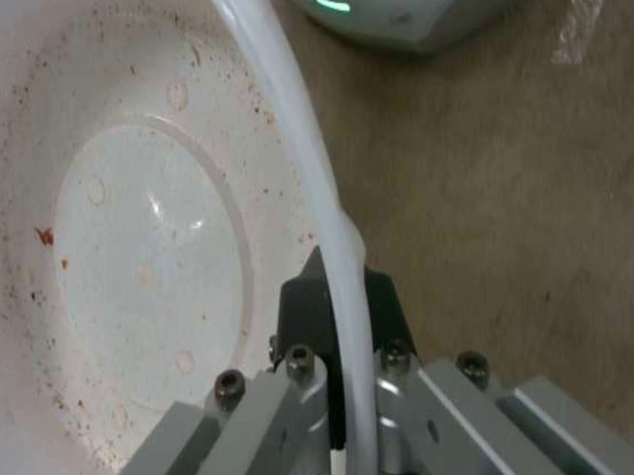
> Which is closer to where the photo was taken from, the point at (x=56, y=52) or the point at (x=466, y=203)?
The point at (x=56, y=52).
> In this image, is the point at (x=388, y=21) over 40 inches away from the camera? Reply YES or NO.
NO.
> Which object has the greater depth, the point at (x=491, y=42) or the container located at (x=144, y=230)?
The point at (x=491, y=42).
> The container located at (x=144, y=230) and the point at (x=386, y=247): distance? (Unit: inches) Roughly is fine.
26 inches.
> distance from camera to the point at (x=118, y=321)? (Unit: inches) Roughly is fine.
7 inches.
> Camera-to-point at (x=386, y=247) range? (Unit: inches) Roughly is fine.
31 inches.
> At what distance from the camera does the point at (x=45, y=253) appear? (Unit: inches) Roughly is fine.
7 inches.
